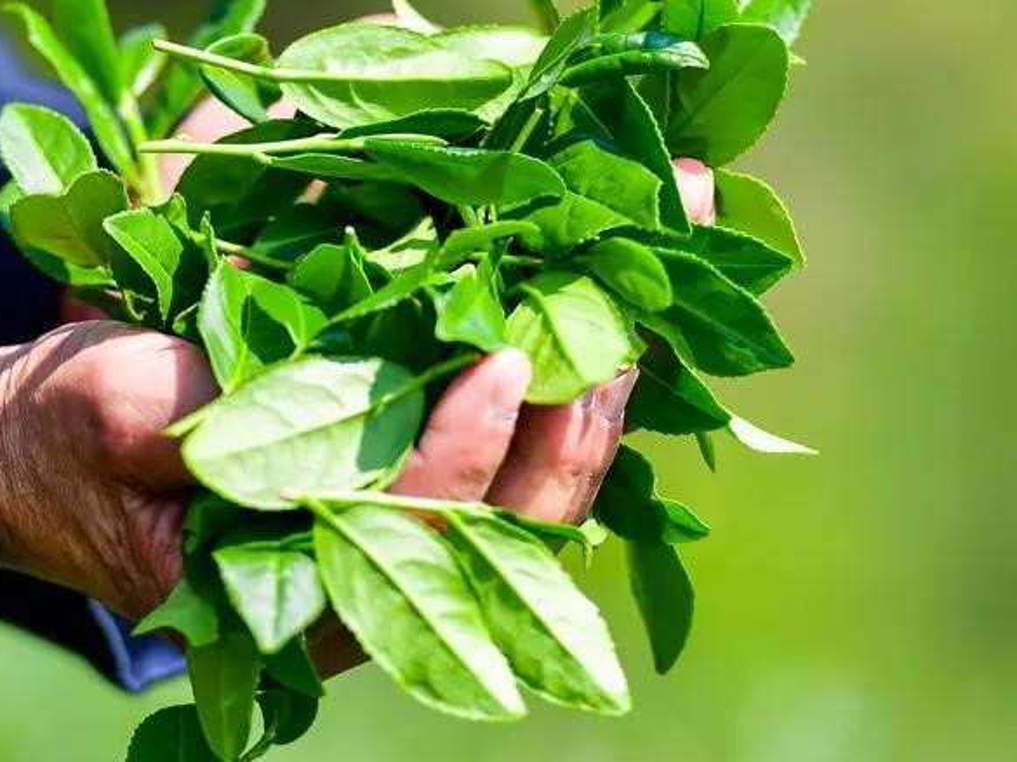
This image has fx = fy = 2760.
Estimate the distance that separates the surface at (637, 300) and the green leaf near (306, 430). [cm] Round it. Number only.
10
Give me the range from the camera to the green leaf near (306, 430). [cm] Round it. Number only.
67
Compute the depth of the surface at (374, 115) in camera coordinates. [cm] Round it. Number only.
74
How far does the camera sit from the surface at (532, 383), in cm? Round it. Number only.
69
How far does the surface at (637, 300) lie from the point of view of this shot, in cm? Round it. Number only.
71
